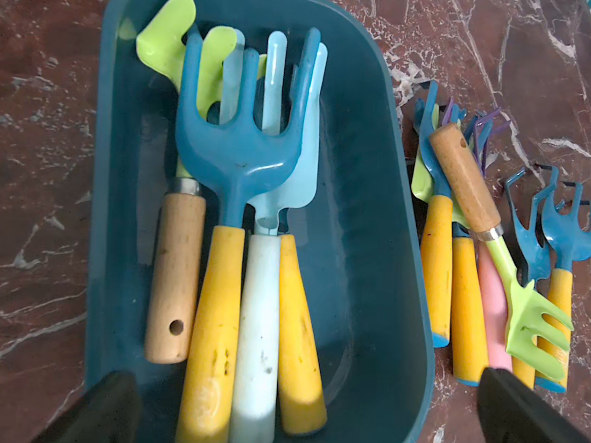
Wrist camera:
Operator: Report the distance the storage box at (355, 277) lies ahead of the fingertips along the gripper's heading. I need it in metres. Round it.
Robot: 0.13 metres
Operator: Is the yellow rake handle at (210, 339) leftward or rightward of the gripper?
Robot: left
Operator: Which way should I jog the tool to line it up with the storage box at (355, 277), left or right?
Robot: right
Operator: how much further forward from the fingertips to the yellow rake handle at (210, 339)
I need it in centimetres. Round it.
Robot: 6 centimetres
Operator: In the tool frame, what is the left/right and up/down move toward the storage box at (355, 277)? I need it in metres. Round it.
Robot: right 0.03 metres, down 0.08 metres
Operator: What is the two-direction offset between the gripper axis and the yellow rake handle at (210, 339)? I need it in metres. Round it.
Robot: left 0.05 metres, down 0.06 metres
